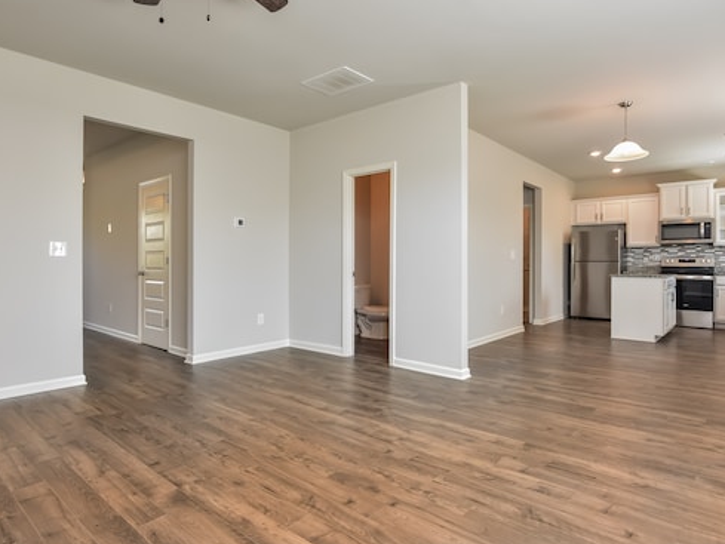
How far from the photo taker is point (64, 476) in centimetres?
220

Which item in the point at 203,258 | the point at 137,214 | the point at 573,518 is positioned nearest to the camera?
the point at 573,518

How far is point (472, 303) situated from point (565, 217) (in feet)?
13.3

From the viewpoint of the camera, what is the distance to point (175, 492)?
2.04m

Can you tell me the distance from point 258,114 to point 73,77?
171 centimetres

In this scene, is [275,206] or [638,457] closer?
[638,457]

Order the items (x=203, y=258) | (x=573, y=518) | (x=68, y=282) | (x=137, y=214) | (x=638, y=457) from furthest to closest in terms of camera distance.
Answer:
(x=137, y=214), (x=203, y=258), (x=68, y=282), (x=638, y=457), (x=573, y=518)

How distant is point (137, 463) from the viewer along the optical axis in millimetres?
2341

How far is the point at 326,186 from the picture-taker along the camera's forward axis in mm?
4986

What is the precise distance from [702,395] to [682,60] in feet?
8.75

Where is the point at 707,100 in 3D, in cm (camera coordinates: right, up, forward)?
(342, 170, 418)

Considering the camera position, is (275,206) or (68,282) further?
(275,206)

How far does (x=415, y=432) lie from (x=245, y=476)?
107 cm

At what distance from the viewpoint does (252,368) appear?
14.2 feet

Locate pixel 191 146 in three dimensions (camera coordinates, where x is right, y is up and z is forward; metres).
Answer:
(-1.77, 1.32, 4.51)

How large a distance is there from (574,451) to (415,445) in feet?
2.89

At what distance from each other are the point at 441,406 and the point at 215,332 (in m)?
2.65

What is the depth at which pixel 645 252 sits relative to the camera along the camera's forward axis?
7779 millimetres

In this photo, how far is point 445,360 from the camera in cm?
406

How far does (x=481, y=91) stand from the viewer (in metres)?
4.04

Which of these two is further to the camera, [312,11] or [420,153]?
[420,153]

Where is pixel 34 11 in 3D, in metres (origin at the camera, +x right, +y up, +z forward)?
(-2.12, 1.69, 2.81)

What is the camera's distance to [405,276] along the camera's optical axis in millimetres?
4331
